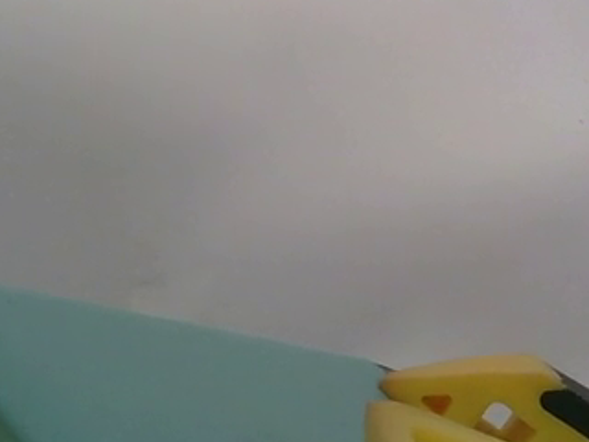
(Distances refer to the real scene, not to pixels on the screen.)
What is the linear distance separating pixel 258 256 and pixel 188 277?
35mm

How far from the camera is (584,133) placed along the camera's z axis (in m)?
0.488

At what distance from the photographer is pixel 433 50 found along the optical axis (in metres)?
0.392

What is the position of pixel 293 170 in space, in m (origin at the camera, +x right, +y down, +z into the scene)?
(-0.001, -0.022, 0.312)

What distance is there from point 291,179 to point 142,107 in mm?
75

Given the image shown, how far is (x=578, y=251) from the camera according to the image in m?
0.460

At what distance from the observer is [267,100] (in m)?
0.309

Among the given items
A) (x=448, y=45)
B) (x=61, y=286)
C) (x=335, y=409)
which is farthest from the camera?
(x=448, y=45)

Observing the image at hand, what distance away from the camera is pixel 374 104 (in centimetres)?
35.4

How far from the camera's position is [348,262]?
0.327m

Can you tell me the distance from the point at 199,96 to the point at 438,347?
17.0cm

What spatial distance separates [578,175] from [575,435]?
368 millimetres

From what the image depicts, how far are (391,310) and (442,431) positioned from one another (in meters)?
0.257

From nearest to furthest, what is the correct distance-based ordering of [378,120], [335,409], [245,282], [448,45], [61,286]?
[335,409] → [61,286] → [245,282] → [378,120] → [448,45]

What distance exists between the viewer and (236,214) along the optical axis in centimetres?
28.9

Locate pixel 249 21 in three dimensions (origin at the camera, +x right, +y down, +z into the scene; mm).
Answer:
(-20, -86, 308)

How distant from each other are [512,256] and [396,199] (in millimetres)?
96

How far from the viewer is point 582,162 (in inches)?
18.87

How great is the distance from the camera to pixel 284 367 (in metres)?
0.122

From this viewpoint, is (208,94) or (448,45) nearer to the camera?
(208,94)

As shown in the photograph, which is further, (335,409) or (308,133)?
(308,133)

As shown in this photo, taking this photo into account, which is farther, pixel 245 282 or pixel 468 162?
pixel 468 162

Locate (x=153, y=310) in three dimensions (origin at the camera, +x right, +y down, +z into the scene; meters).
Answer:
(-0.051, 0.032, 0.259)
